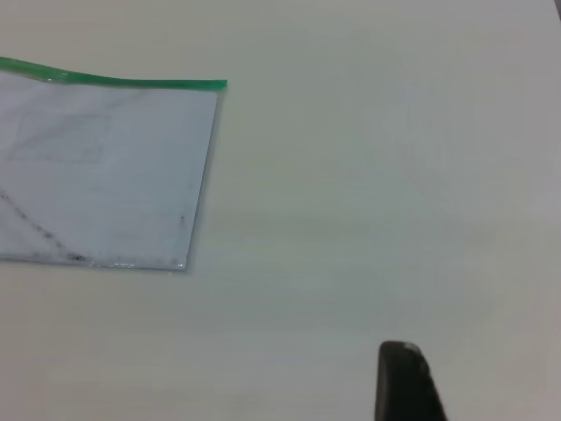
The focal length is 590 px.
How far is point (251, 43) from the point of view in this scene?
67.4cm

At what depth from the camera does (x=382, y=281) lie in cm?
51.9

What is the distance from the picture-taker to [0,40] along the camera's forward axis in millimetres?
682

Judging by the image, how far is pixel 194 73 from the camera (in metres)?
0.649

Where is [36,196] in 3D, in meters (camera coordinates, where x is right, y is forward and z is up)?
(-0.232, 0.566, 0.013)

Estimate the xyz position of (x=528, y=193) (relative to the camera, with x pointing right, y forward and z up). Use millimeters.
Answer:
(230, 560, 15)

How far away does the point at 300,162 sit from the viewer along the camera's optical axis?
585 mm

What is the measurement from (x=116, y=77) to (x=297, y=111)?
202mm

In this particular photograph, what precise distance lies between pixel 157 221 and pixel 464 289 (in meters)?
0.281

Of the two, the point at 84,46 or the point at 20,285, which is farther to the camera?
the point at 84,46

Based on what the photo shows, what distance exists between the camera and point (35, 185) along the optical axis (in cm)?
57.3

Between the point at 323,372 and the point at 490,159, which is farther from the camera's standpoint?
the point at 490,159

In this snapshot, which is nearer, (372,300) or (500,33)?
(372,300)

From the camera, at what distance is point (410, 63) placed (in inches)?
25.70

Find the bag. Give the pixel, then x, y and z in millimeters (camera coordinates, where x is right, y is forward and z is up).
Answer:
(80, 167), at (-196, 583, 42)

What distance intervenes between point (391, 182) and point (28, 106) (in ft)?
1.258

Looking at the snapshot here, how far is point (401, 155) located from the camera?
0.587 meters

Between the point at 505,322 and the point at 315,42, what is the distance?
36.4 cm
